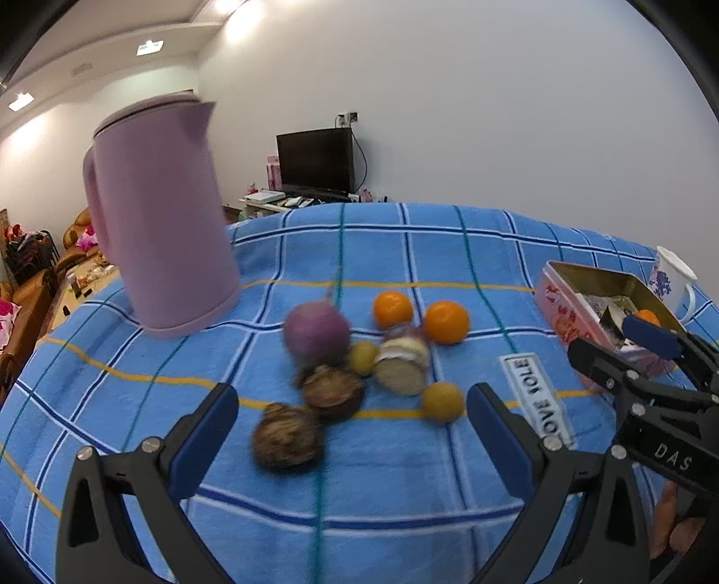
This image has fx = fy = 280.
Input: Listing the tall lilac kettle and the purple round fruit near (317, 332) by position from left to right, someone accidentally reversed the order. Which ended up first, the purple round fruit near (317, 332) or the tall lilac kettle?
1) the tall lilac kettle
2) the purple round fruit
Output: 2) the purple round fruit
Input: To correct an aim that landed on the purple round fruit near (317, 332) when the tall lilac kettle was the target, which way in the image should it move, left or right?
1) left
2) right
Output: 1) left
